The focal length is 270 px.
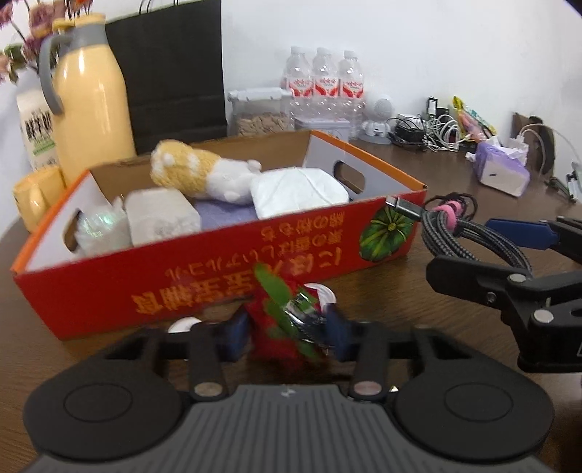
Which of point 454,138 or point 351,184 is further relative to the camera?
point 454,138

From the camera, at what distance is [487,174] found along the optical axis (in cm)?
40.5

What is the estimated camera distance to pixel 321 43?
1.647 feet

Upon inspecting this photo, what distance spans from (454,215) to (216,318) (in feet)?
0.592

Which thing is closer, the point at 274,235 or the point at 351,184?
the point at 274,235

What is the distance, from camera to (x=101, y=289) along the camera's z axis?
0.140m

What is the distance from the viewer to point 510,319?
0.075 metres

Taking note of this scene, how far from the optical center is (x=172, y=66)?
38.2 cm

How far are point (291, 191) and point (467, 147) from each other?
0.659 meters

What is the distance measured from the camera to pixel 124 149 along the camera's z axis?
0.355 m

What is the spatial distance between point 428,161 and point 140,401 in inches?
24.02

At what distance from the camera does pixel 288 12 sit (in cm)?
44.5

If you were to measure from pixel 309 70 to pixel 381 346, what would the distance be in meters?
0.600

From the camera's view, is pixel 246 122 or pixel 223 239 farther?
pixel 246 122

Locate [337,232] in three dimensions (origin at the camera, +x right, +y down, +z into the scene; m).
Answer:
(0.034, -0.008, 0.188)

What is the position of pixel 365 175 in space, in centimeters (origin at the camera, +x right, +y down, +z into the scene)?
(8.2, -7.2, 27.9)

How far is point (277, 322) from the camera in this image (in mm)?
135
